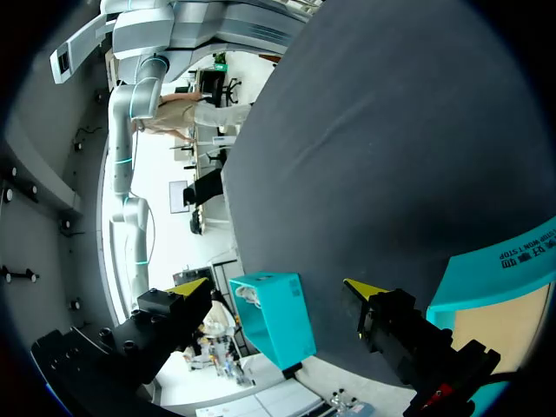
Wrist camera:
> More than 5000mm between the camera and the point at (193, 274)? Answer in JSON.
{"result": false}
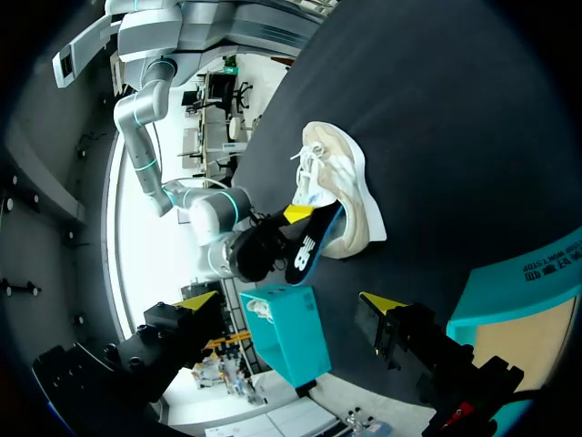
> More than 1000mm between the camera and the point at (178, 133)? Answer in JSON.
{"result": true}
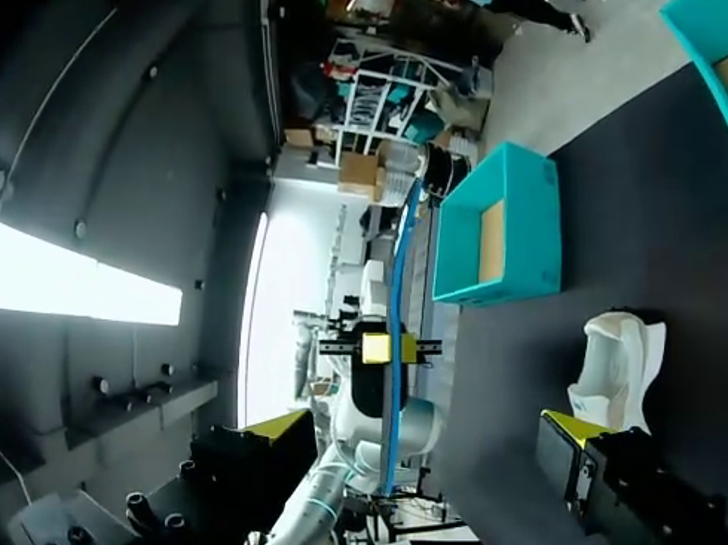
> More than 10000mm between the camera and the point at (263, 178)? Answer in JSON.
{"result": false}
